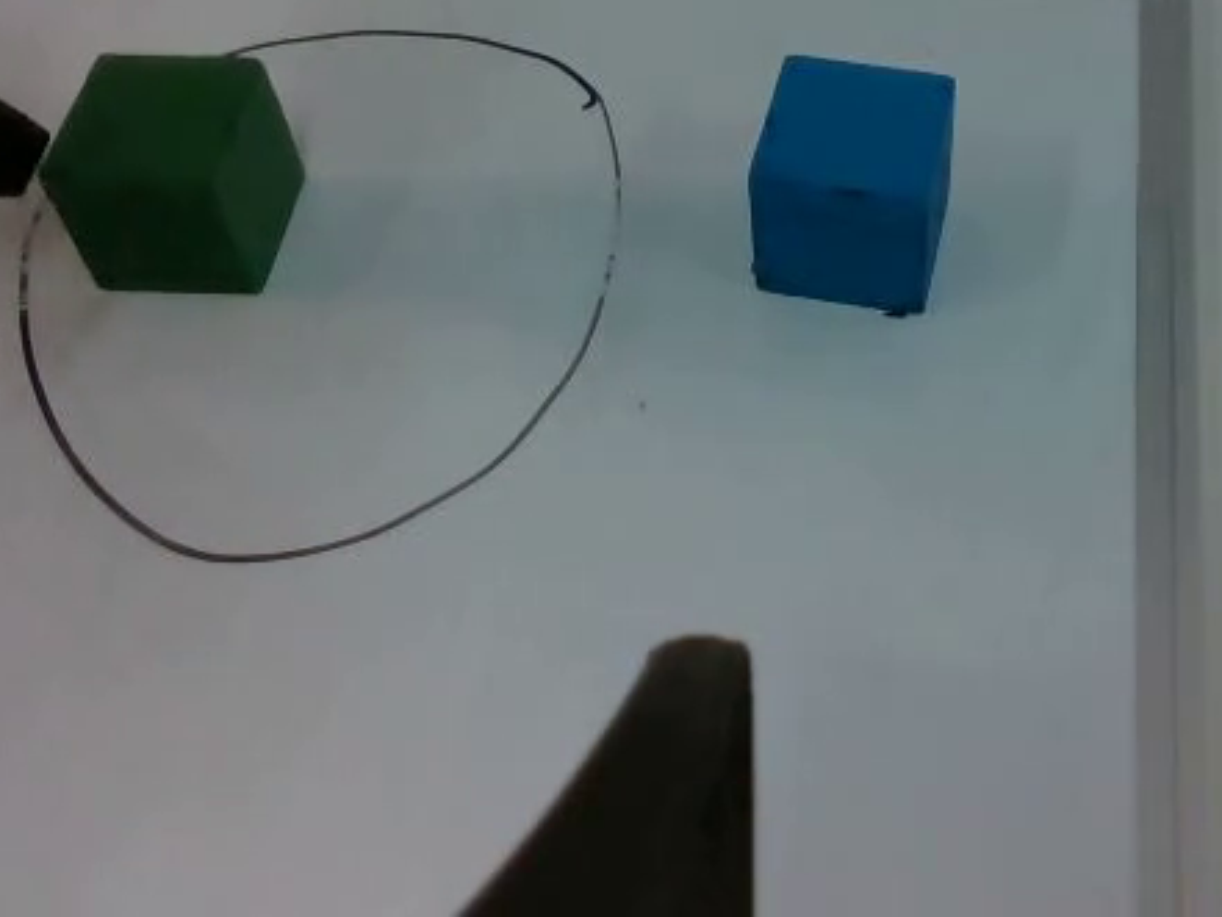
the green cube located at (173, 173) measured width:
0.08 m
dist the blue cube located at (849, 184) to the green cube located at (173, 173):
0.18 m
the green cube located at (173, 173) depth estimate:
0.45 m
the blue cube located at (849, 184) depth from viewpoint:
0.45 m
